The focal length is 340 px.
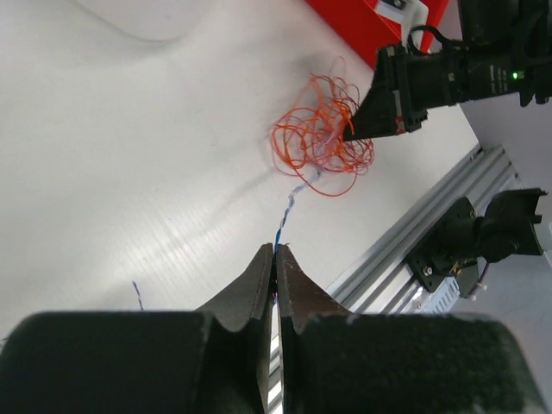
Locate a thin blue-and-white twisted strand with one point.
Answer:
[285,216]

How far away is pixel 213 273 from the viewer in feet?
1.21

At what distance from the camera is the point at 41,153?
320mm

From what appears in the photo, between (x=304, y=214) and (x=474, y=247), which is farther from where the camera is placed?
(x=474, y=247)

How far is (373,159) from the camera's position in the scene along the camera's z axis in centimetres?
51.4

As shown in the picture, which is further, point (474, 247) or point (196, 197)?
point (474, 247)

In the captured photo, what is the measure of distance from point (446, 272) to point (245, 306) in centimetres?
52.7

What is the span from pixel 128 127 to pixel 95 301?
17.9cm

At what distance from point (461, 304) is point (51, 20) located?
673 millimetres

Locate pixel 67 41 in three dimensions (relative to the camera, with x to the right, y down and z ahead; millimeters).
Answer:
(-202, -179, 350)

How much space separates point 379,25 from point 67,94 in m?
0.42

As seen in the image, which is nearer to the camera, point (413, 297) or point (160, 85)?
point (160, 85)

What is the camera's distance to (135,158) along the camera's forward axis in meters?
0.36

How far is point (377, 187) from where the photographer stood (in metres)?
0.51

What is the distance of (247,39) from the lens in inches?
17.80

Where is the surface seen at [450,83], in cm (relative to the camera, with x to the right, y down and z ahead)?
(19.1, -13.6, 33.9)

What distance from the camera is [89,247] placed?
0.32 meters

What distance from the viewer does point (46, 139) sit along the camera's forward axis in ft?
1.06
